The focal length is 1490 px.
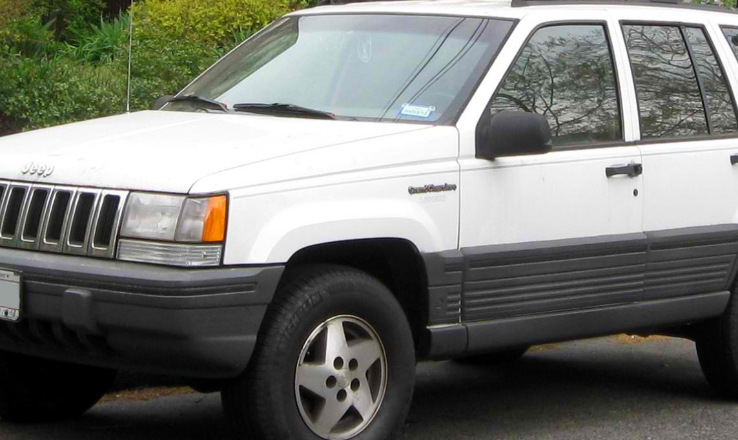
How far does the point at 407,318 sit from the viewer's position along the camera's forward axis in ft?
19.4

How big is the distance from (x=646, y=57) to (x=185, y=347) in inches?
112

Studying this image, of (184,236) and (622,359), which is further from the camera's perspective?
(622,359)

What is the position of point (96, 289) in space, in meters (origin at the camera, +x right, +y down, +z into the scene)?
(-0.94, 0.24, 5.14)

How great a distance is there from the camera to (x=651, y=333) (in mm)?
7055

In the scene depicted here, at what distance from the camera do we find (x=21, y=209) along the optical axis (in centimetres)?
552

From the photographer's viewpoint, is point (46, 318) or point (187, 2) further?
point (187, 2)

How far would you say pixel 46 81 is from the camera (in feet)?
39.1

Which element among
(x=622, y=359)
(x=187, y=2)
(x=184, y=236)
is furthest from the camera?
(x=187, y=2)

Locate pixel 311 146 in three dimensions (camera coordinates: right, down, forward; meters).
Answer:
(-0.21, -0.27, 5.52)

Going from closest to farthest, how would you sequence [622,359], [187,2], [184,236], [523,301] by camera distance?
[184,236] < [523,301] < [622,359] < [187,2]

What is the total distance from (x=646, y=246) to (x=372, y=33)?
1.53 metres

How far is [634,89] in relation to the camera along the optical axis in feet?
22.0

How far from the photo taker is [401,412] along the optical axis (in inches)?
227

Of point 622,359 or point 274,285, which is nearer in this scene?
point 274,285

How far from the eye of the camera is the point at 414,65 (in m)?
6.27

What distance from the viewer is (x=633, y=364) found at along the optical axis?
27.9ft

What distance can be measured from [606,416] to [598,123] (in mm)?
1436

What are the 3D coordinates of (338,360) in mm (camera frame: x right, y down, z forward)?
(-113, 520, 5531)

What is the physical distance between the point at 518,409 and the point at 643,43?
6.02 ft

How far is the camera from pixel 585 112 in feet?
21.3

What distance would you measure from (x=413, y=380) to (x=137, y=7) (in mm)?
8798

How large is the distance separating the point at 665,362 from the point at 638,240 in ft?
7.22
